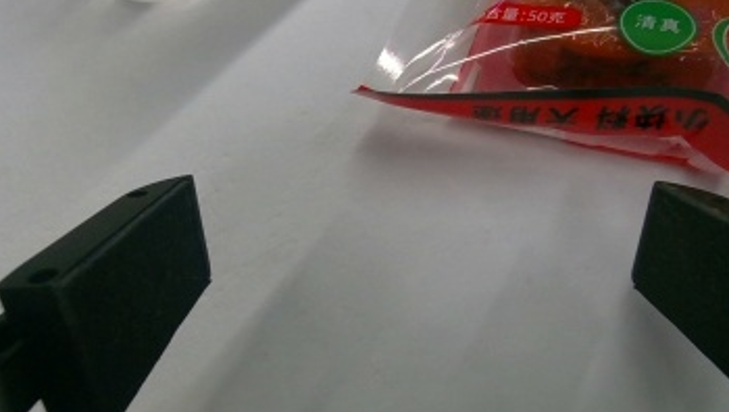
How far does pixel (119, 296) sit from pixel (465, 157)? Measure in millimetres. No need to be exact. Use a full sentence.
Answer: Measured in 3D, the distance from pixel (465, 157) to pixel (119, 296) is 92 millimeters.
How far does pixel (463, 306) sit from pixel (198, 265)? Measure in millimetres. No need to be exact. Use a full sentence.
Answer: Measured in 3D, the distance from pixel (198, 265) to pixel (463, 306) is 62 millimeters.
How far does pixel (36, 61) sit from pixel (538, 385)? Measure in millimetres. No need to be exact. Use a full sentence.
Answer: Measured in 3D, the distance from pixel (538, 385) to pixel (36, 61) is 205 millimeters.
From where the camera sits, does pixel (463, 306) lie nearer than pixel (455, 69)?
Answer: yes
